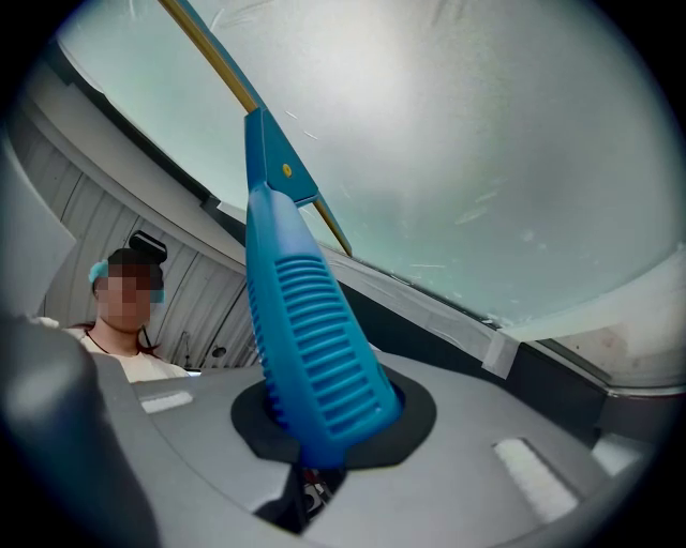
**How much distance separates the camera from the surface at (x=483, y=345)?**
approximately 180 mm

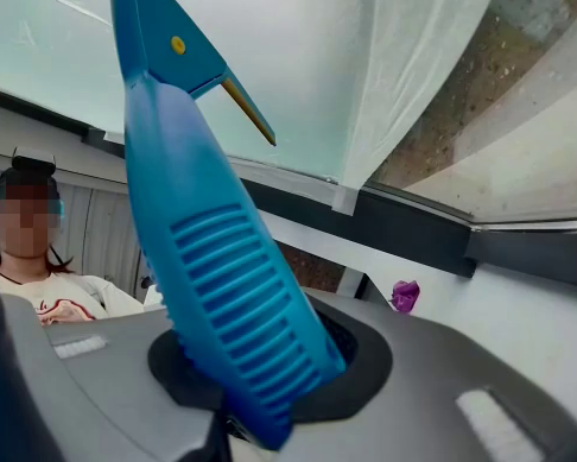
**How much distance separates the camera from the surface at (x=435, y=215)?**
approximately 360 mm

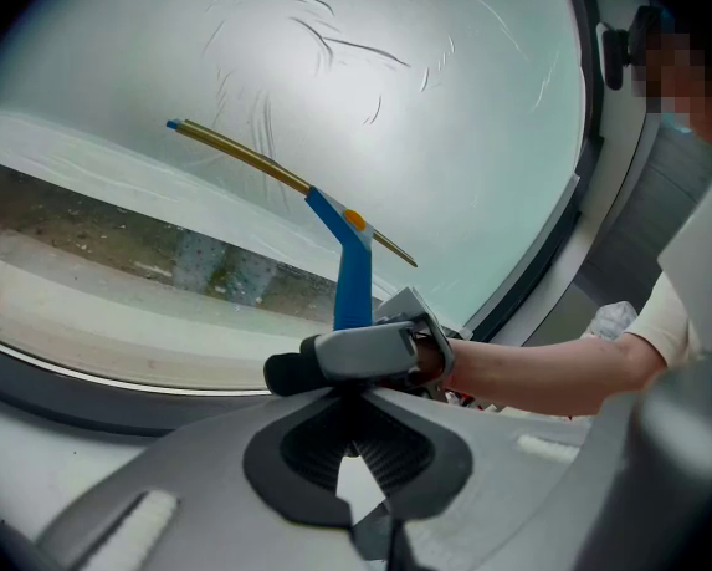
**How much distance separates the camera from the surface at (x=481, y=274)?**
approximately 591 mm

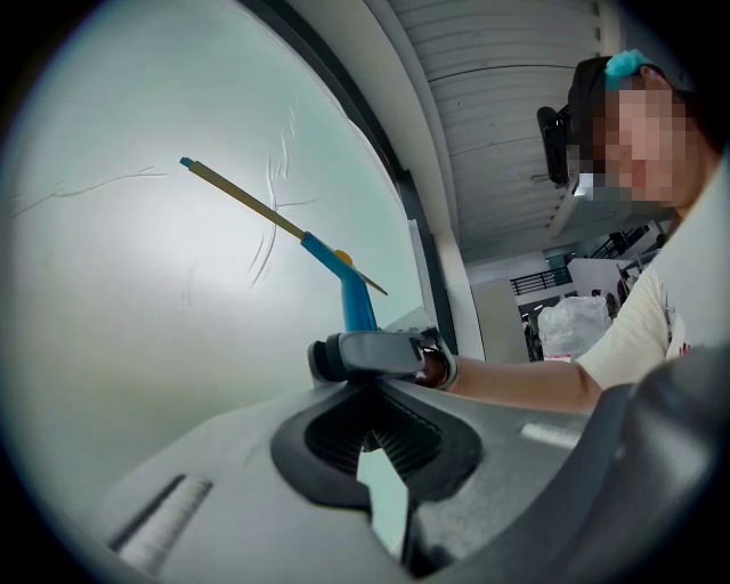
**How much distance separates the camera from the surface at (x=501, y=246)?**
approximately 2467 mm

